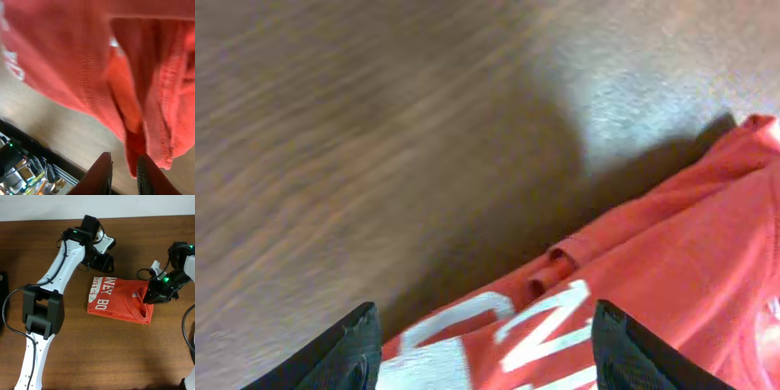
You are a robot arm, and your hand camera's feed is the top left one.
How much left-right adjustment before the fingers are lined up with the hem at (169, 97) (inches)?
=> Roughly 1.5 in right for the hem at (169, 97).
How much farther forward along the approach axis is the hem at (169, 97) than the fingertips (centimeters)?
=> Estimated 5.8 cm.
